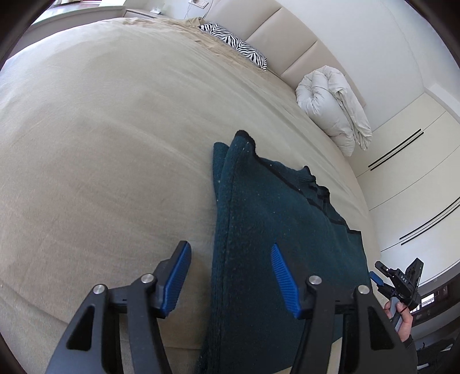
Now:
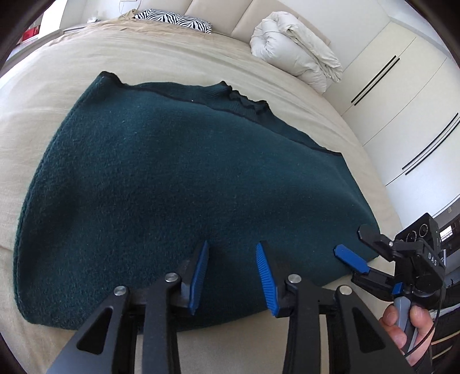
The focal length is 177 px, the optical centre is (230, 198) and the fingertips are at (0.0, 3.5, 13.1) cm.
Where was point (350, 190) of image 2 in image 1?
[361, 265]
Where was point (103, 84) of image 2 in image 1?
[249, 154]
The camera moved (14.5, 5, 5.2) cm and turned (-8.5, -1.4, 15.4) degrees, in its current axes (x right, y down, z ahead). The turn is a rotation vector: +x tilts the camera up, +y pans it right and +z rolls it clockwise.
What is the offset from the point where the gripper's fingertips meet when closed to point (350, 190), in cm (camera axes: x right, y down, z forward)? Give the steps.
Same point in image 1: (361, 265)
Lens distortion: too large to triangulate
Depth by eye ≈ 26.7 cm
Right of the camera ≈ 21.6 cm
Down from the camera ≈ -1.4 cm
From the fingertips = (right, down, depth) − fingertips = (21.6, -1.4, 26.7) − (0.0, 3.5, 13.1) = (21.6, -4.9, 13.6) cm
Is that point where the fingertips would close? no
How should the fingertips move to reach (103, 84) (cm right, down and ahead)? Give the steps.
Same point in image 1: (249, 154)
Lens distortion: too large to triangulate
Depth by eye ≈ 12.5 cm
Right of the camera ≈ -14.0 cm
Down from the camera ≈ -12.6 cm
From the fingertips = (right, down, depth) − fingertips = (-14.0, -12.6, 12.5) − (0.0, 3.5, 13.1) = (-14.0, -16.1, -0.6) cm
Is that point where the fingertips would close? no
